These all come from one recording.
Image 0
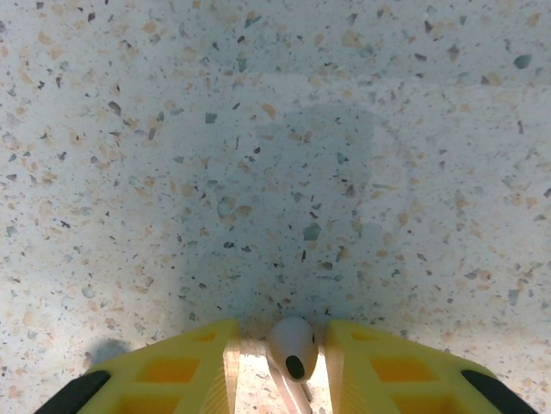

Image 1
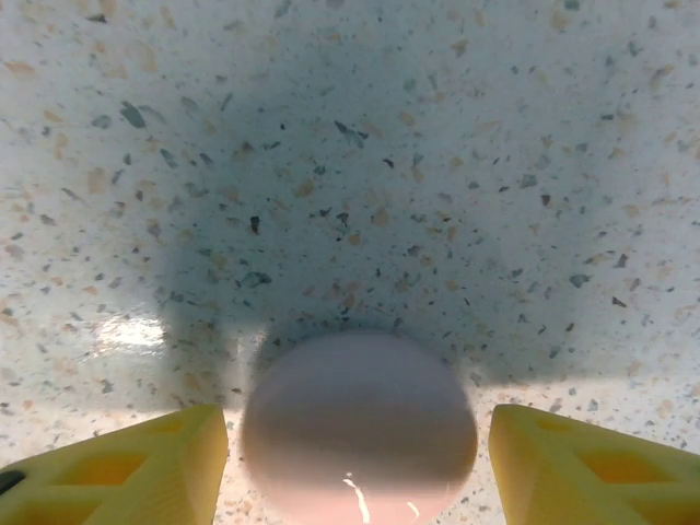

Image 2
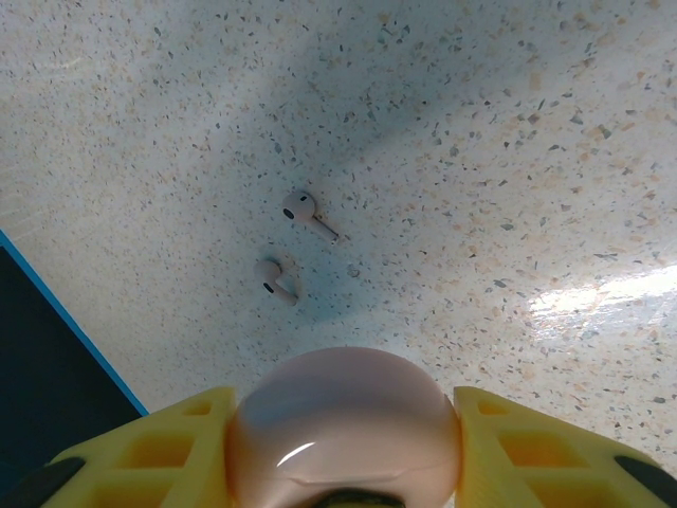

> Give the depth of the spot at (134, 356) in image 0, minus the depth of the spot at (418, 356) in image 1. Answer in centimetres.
-2.1
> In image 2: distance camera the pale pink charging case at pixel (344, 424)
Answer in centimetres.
7.2
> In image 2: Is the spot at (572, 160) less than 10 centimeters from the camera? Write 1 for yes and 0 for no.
0
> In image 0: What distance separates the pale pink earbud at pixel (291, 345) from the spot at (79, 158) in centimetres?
7.4
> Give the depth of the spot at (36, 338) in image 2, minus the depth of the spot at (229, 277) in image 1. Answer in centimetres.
45.8
